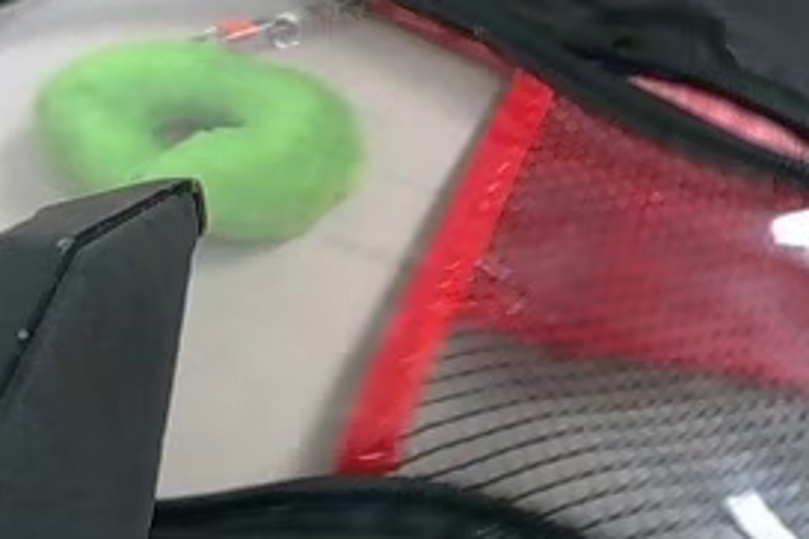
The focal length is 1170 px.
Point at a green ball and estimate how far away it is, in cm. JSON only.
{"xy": [247, 128], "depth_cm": 26.8}
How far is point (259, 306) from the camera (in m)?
0.25
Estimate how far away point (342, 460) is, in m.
0.21
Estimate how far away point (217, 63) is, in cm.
27.9
